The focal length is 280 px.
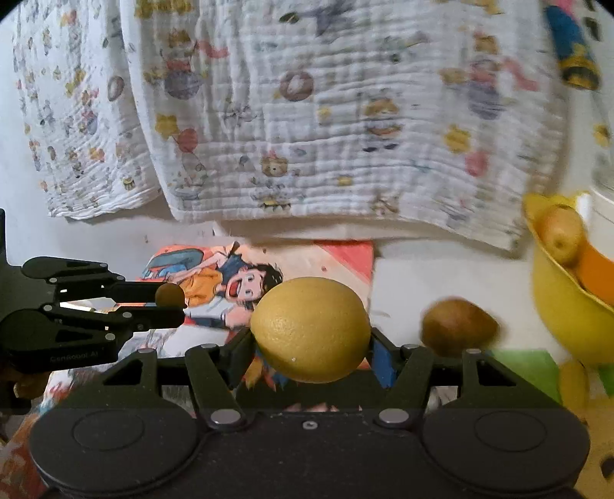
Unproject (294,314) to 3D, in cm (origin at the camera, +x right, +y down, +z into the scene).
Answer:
(-0.7, 2.2, 12.2)

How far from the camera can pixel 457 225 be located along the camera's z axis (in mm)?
280

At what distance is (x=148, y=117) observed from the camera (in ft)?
0.82

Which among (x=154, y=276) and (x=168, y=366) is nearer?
(x=168, y=366)

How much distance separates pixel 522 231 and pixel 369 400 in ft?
0.83

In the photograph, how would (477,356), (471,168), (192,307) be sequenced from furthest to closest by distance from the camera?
(192,307), (471,168), (477,356)

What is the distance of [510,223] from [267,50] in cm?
31.6

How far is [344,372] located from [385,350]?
0.078 feet

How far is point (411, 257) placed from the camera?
0.35 m

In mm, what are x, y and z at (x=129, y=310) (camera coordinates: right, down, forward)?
(-129, 33, 173)

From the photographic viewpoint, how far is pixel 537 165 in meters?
0.21

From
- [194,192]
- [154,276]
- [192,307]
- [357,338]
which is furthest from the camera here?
[154,276]

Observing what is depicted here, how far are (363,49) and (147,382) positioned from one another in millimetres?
286

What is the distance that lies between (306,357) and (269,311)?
0.089 ft

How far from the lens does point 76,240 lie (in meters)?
0.57

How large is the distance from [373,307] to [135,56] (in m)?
0.39

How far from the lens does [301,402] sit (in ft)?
0.73

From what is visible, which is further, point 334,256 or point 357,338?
point 334,256

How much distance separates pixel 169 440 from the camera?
0.141 ft

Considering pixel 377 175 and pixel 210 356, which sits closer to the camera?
pixel 210 356

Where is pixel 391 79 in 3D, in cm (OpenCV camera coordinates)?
(7.4, -17.0, 21.7)

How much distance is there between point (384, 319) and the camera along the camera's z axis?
285 mm

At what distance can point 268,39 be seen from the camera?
0.716 feet
